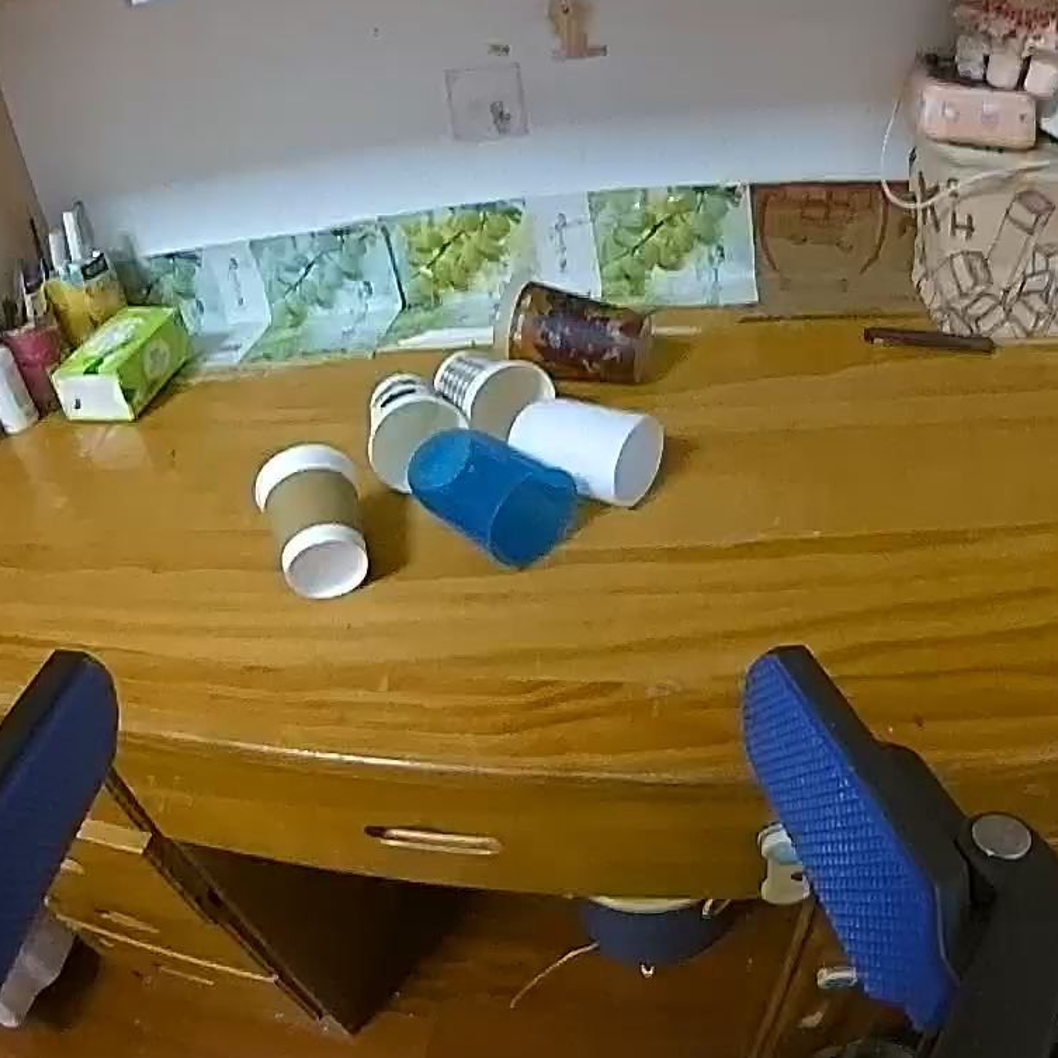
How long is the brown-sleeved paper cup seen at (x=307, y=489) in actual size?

~0.102 m

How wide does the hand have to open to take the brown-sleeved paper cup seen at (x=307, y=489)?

~0.056 m

